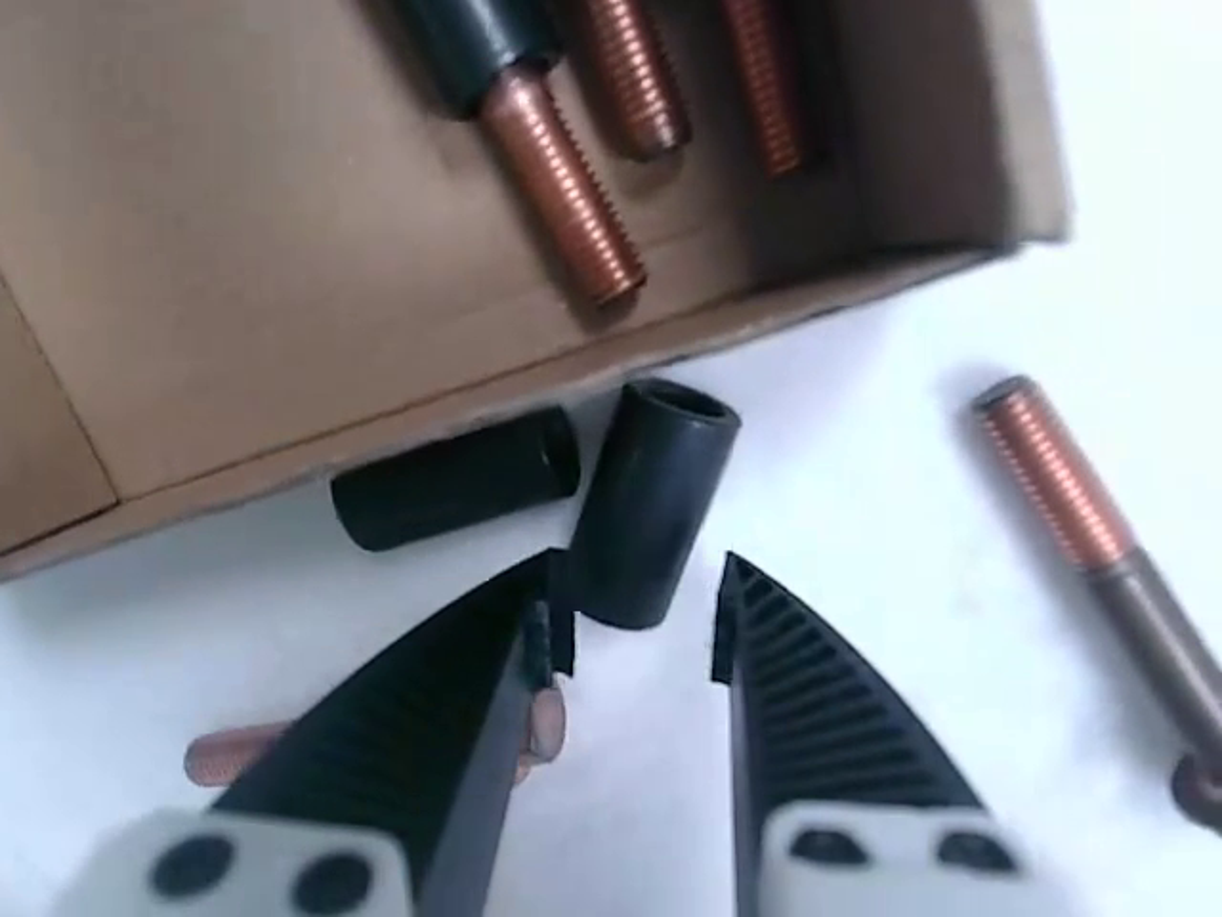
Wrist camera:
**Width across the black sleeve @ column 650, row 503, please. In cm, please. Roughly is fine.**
2

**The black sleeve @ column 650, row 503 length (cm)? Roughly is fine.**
4

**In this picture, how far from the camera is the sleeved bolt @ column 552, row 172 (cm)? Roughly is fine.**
12

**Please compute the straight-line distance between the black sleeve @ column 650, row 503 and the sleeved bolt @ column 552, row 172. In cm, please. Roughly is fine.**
5

